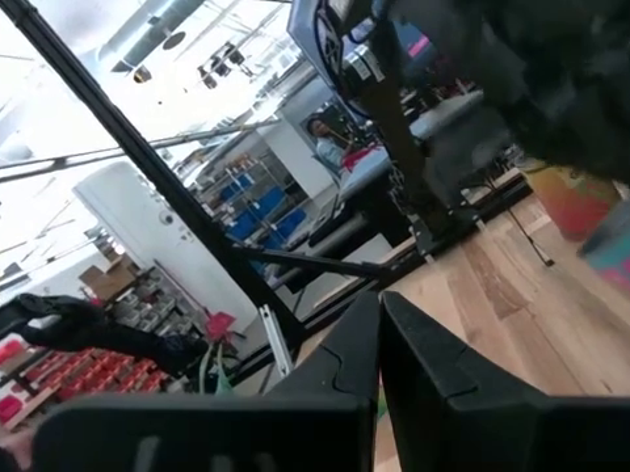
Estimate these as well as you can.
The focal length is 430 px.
[INFO] the point at [482, 379] to the point at [379, 84] dist (m): 0.52
[INFO] farther from camera (the point at [70, 255] vs the point at [530, 134]): point at [70, 255]
[INFO] nearer of the point at [37, 134] and the point at [209, 100]: point at [37, 134]
[INFO] the point at [379, 84] minus the point at [482, 379] depth (m): 0.47
[INFO] the point at [292, 175] depth value (m): 5.27
